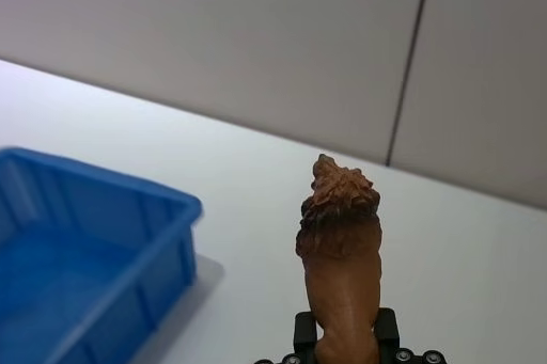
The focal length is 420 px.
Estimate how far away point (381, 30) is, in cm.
42.5
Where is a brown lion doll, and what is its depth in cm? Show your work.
Location: (339, 260)
Edges: (305, 281), (379, 282)
Size in the image = √((379 − 305)² + (282 − 281)²) = 74 px
Physical size ≈ 3.0 cm
Distance = focal length × physical size ÷ size in the image = 420 × 3.0 ÷ 74 = 17.0 cm
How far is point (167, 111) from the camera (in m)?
0.552
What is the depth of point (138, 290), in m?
0.259
